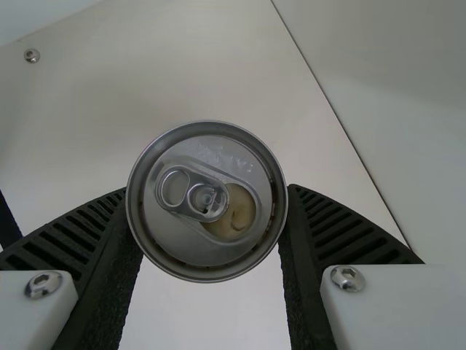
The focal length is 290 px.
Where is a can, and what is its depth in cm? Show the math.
Position in the image: (207, 195)
Opposite edges: (126, 201), (287, 201)
Size in pixels = 287 − 126 = 161 px
Real size ≈ 5.5 cm
Distance from the camera = focal length × real size / size in pixels = 290 × 5.5 / 161 = 9.9 cm
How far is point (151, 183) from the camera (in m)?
0.10
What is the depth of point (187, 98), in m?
0.26
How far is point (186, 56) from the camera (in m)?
0.26
